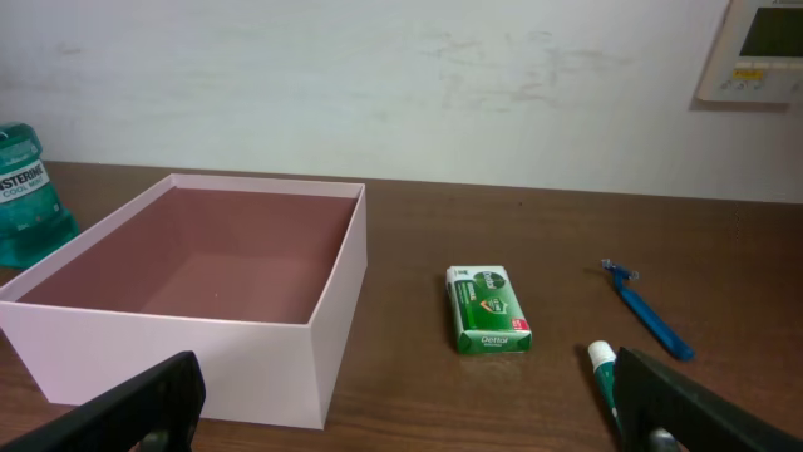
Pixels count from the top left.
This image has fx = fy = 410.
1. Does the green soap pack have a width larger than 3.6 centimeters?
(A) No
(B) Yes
B
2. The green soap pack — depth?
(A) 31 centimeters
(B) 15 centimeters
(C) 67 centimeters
A
